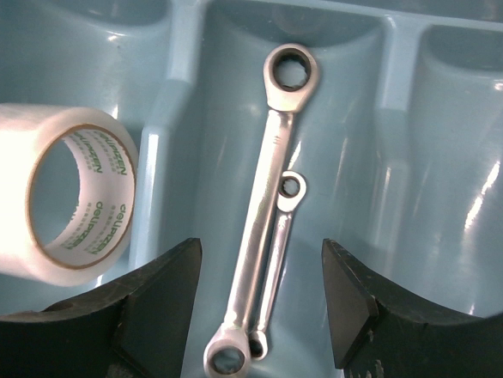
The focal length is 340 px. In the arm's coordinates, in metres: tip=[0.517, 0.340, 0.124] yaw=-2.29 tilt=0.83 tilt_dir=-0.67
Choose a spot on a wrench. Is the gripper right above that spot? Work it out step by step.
Wrench: at (227, 358)
Going straight down, the gripper lands at: (271, 226)
Gap right in the image ≈ -0.031 m
Gap up in the image ≈ -0.095 m
Image right, in the arm's axes = (cos(yaw), sin(yaw)) = (cos(-2.29), sin(-2.29)) = (-0.659, -0.752)
Image up, in the arm's axes = (-sin(yaw), cos(yaw)) = (0.752, -0.659)
Move = gap right × image right + gap up × image up = -0.031 × (-0.659, -0.752) + (-0.095) × (0.752, -0.659) = (-0.051, 0.086) m
Target = tip + move = (0.517, 0.340) + (-0.051, 0.086) = (0.466, 0.426) m
Distance to move = √((-0.051)² + 0.086²) = 0.100 m
Lined up (within 0.02 m)? 0.100 ≥ 0.02, so no
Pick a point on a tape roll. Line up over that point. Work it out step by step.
Tape roll: at (94, 240)
Going straight down, the gripper lands at: (271, 226)
Gap right in the image ≈ -0.112 m
Gap up in the image ≈ -0.007 m
Image right, in the arm's axes = (cos(yaw), sin(yaw)) = (cos(-2.29), sin(-2.29)) = (-0.659, -0.752)
Image up, in the arm's axes = (-sin(yaw), cos(yaw)) = (0.752, -0.659)
Move = gap right × image right + gap up × image up = -0.112 × (-0.659, -0.752) + (-0.007) × (0.752, -0.659) = (0.069, 0.089) m
Target = tip + move = (0.517, 0.340) + (0.069, 0.089) = (0.586, 0.429) m
Distance to move = √(0.069² + 0.089²) = 0.113 m
Lined up before moving (within 0.02 m)? 0.113 ≥ 0.02, so no
